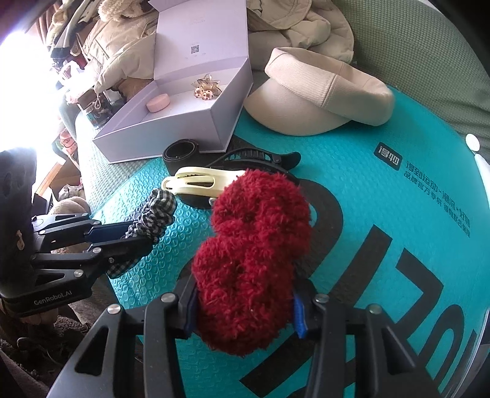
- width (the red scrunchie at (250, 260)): 5.2cm
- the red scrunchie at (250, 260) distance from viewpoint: 8.8cm
